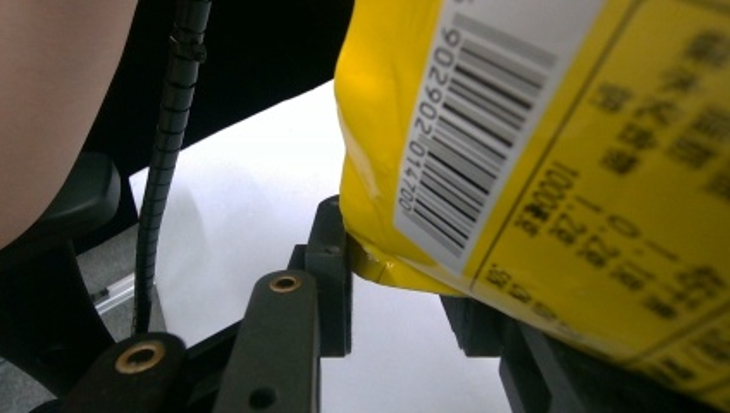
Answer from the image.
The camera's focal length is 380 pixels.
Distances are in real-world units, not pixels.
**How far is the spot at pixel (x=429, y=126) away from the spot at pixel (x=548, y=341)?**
Around 4.0 centimeters.

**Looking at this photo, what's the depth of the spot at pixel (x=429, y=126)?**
Roughly 5.8 centimeters.

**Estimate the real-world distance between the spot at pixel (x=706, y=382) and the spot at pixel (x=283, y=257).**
~25.0 centimeters

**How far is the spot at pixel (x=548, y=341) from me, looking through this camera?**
It's 6.1 centimeters away.

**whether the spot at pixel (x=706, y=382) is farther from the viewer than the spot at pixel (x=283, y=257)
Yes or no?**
no

